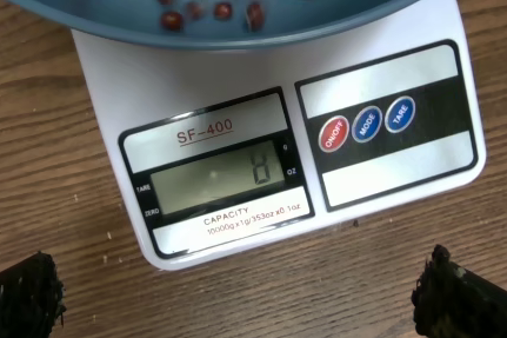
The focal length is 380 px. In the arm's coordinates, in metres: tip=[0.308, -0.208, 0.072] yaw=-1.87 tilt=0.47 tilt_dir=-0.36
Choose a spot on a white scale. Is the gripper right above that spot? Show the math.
White scale: pixel (281, 140)
Going straight down, the gripper lands at: (240, 225)
Error right in the picture ≈ 0.016 m
Error up in the picture ≈ 0.035 m
Picture right, in the arm's axes = (cos(yaw), sin(yaw)) = (cos(-1.87), sin(-1.87)) = (-0.295, -0.956)
Picture up, in the arm's axes = (-sin(yaw), cos(yaw)) = (0.956, -0.295)
Move = error right × picture right + error up × picture up = 0.016 × (-0.295, -0.956) + 0.035 × (0.956, -0.295) = (0.029, -0.026) m
Goal = tip + move = (0.308, -0.208) + (0.029, -0.026) = (0.337, -0.234) m
Length of the move = √(0.029² + (-0.026)²) = 0.039 m
Lined up (within 0.02 m)? 0.039 ≥ 0.02, so no
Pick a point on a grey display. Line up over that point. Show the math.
Grey display: pixel (197, 183)
Going straight down, the gripper lands at: (240, 225)
Error right in the picture ≈ -0.018 m
Error up in the picture ≈ 0.017 m
Picture right, in the arm's axes = (cos(yaw), sin(yaw)) = (cos(-1.87), sin(-1.87)) = (-0.295, -0.956)
Picture up, in the arm's axes = (-sin(yaw), cos(yaw)) = (0.956, -0.295)
Move = error right × picture right + error up × picture up = -0.018 × (-0.295, -0.956) + 0.017 × (0.956, -0.295) = (0.022, 0.012) m
Goal = tip + move = (0.308, -0.208) + (0.022, 0.012) = (0.330, -0.196) m
Length of the move = √(0.022² + 0.012²) = 0.025 m
Lined up to begin with (within 0.02 m)? 0.025 ≥ 0.02, so no
